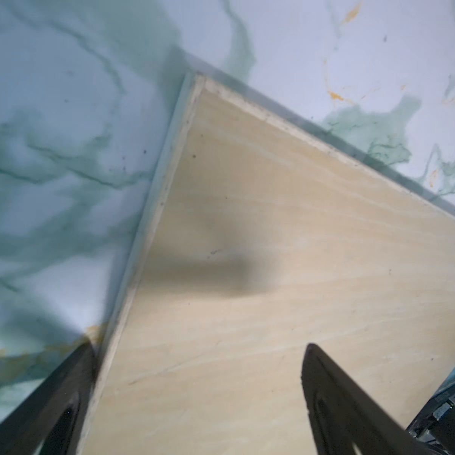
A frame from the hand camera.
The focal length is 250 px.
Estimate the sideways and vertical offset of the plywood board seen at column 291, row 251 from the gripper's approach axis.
right: 44 mm, up: 22 mm
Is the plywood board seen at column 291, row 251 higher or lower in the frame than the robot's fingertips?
higher
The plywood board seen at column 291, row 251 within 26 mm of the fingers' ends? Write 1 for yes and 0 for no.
0
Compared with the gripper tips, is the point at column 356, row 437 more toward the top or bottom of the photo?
bottom
